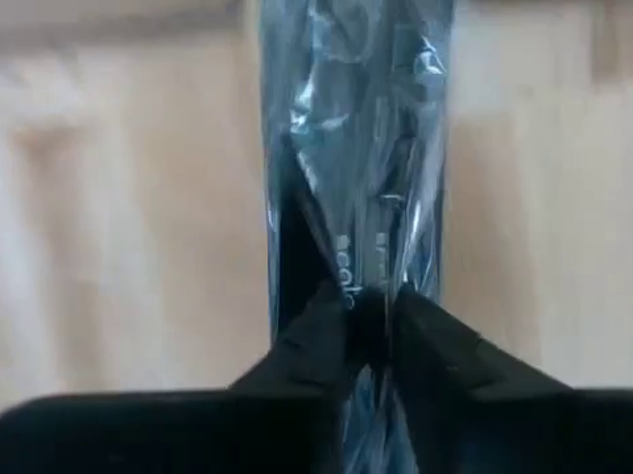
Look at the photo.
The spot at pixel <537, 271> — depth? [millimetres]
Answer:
approx. 140 mm
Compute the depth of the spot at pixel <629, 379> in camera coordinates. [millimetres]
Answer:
approx. 139 mm
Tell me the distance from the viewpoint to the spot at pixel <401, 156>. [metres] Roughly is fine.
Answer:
approx. 0.10 m
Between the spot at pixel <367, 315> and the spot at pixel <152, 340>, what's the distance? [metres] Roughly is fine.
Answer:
approx. 0.10 m
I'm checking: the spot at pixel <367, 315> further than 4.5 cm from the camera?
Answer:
yes
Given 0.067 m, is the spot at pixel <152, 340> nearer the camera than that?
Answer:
no
